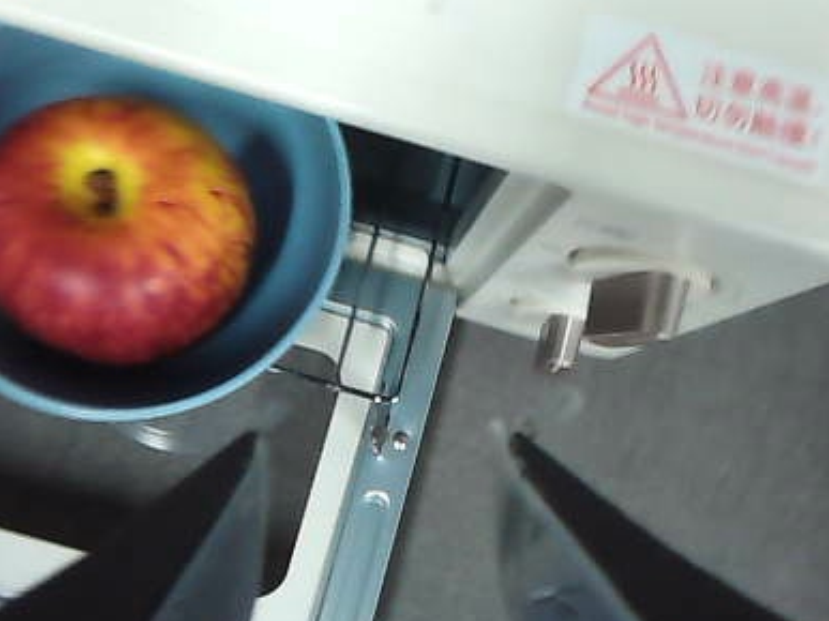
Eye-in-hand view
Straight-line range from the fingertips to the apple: 13 cm.
